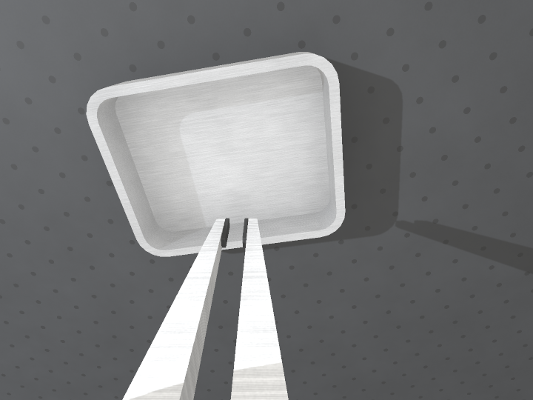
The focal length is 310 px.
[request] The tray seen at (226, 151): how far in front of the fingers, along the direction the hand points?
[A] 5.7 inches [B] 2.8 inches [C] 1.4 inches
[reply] [B]
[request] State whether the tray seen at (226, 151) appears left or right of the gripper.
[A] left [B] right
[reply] [A]
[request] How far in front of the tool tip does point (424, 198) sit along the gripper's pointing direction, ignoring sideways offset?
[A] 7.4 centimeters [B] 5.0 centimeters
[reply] [A]
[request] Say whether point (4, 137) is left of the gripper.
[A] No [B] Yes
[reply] [B]
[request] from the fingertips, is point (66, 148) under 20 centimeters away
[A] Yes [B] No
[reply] [A]
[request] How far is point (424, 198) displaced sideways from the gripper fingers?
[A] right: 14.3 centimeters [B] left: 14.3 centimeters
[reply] [A]
